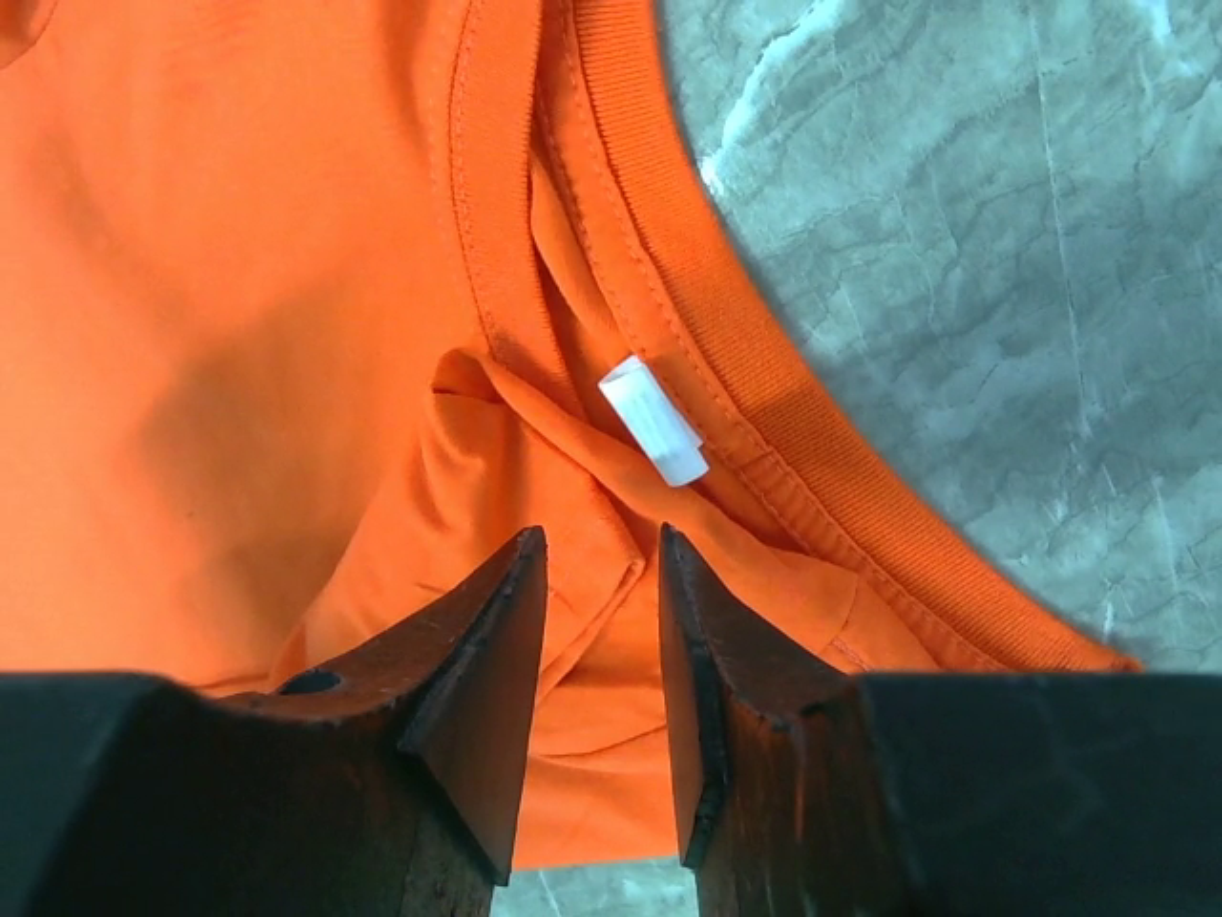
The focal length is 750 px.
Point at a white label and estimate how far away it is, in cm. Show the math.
Location: (653, 423)
Edges: (614, 367), (696, 478)
Size in pixels = sqrt((696 - 614)^2 + (478 - 367)^2) = 138 px
True size: about 2.8 cm
Depth = focal length * true size / size in pixels = 750 * 2.8 / 138 = 15.2 cm
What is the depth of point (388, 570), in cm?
19.0
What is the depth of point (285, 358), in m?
0.207
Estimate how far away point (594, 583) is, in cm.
17.9
